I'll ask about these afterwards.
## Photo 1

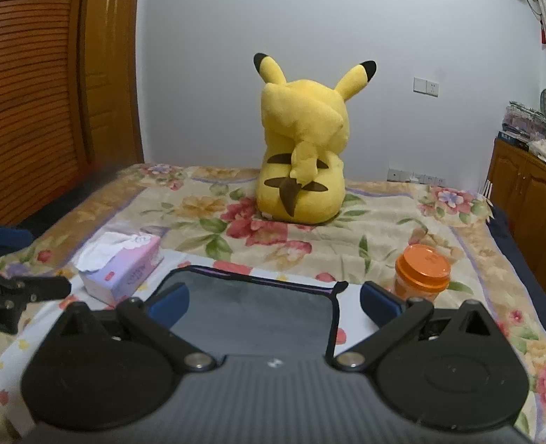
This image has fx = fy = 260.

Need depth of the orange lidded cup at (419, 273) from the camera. approximately 272 millimetres
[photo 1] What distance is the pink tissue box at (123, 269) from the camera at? approximately 371 millimetres
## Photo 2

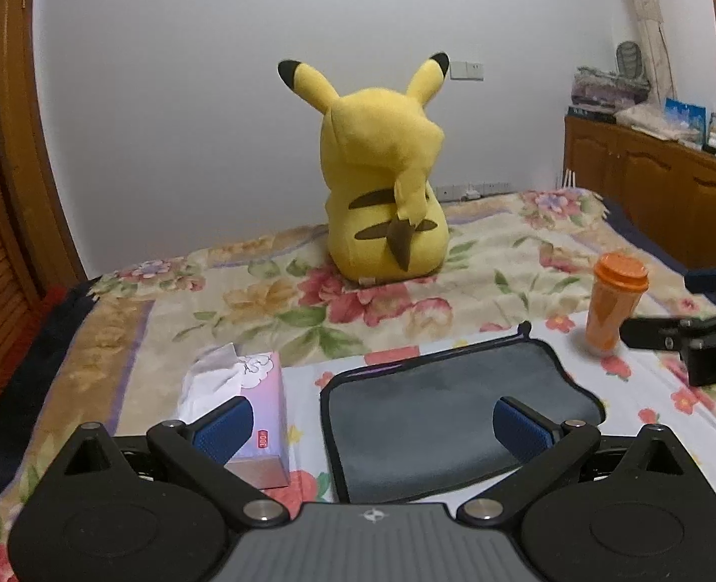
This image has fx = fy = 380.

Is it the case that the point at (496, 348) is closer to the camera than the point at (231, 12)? yes
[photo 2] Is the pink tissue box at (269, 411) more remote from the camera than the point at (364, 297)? no
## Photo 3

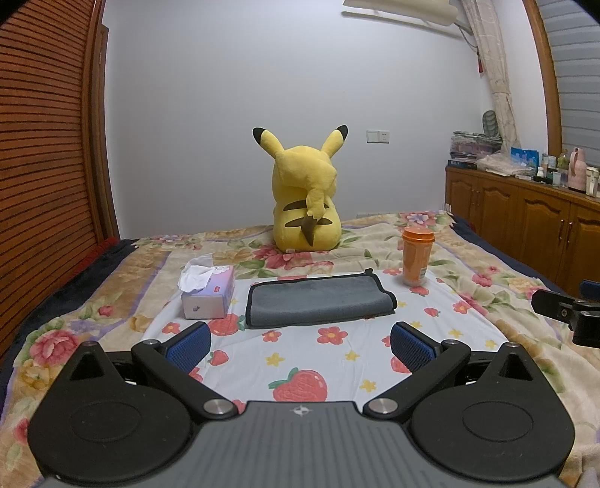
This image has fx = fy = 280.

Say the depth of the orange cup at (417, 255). approximately 608 millimetres
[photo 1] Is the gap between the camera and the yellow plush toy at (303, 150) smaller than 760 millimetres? yes
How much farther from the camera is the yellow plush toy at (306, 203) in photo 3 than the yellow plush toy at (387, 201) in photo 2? 225 millimetres
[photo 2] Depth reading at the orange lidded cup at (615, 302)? approximately 390 millimetres
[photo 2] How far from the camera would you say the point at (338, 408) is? approximately 405 millimetres
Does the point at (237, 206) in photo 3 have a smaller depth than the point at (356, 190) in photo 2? no
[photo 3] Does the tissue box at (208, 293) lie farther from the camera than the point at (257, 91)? no
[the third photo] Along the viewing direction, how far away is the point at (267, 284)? approximately 658 millimetres
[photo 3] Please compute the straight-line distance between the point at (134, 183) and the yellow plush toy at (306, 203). approximately 1514 millimetres
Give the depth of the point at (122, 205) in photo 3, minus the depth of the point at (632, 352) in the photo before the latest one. 1294 millimetres
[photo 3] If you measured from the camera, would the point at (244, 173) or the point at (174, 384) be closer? the point at (174, 384)
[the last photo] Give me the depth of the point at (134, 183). approximately 1681 millimetres
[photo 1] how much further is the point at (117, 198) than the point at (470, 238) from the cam approximately 116 millimetres
